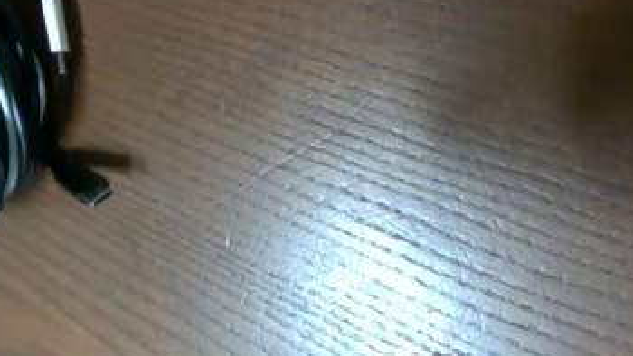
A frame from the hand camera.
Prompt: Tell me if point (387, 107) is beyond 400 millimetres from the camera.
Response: No

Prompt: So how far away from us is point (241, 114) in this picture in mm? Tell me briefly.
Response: The scene depth at point (241, 114) is 166 millimetres.

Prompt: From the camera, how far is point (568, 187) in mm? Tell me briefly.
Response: The scene depth at point (568, 187) is 137 millimetres.

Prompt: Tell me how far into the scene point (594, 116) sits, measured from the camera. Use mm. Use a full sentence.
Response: From where the picture was taken, point (594, 116) is about 132 millimetres away.

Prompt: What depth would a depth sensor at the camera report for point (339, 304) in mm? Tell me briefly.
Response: The distance between the lens and point (339, 304) is 167 millimetres.

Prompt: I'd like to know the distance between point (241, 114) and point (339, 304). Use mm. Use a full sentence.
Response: The real-world distance between point (241, 114) and point (339, 304) is approximately 61 millimetres.

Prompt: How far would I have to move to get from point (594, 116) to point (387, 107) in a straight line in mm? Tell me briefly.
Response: Straight-line distance, point (594, 116) to point (387, 107): 45 millimetres.

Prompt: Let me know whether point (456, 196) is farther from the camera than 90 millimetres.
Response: Yes

